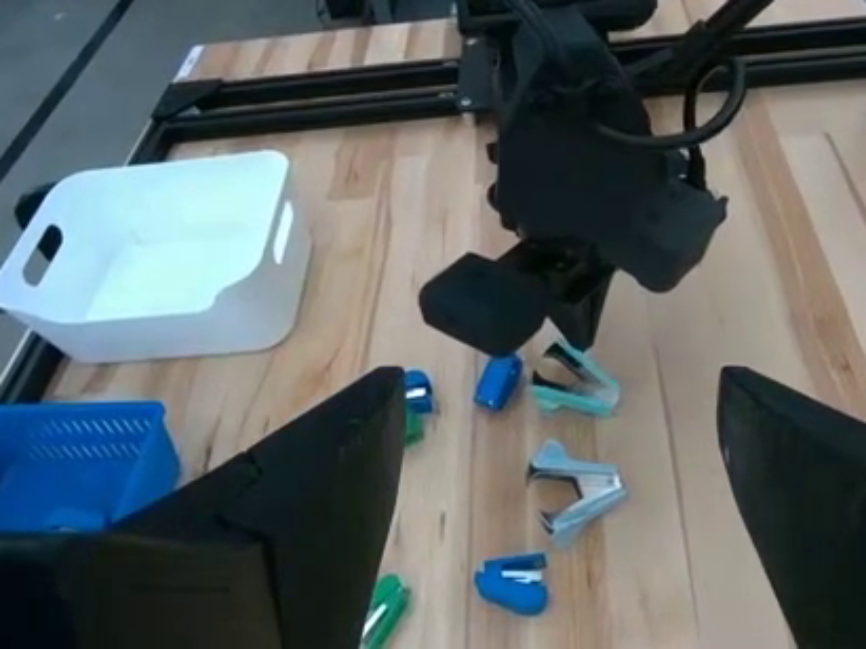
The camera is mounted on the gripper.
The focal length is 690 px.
How should I move, left or right, to get my gripper in line with the teal staple remover located at x=591, y=397?
right
What up/down adjustment of the end effector, in its own frame, centers it on the teal staple remover located at x=591, y=397? No need to be exact.
down 17 cm
